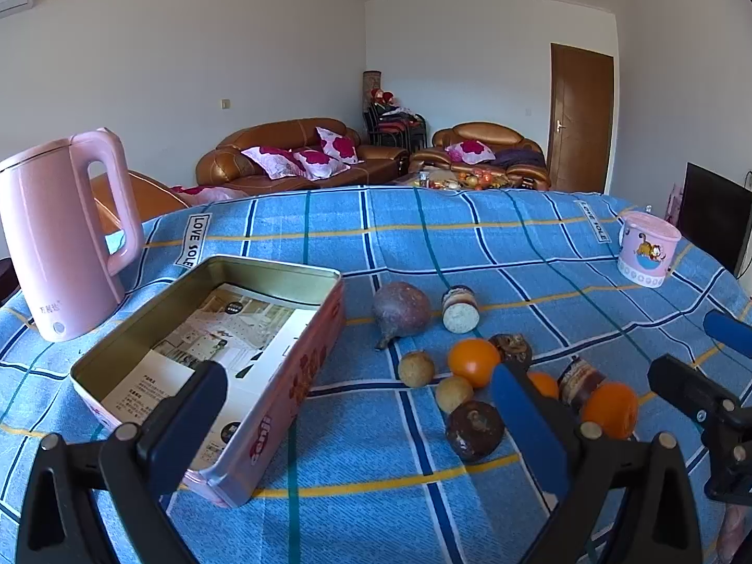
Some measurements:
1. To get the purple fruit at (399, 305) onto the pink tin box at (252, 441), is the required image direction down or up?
down
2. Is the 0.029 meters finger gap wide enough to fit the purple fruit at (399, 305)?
no
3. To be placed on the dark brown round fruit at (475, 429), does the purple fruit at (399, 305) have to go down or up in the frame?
down
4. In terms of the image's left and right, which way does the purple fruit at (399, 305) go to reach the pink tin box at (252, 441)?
left
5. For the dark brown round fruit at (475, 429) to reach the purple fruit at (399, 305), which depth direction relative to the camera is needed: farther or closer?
farther
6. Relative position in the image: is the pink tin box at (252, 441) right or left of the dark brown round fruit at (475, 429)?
left
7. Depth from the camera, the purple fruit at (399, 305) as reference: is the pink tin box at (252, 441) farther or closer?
closer
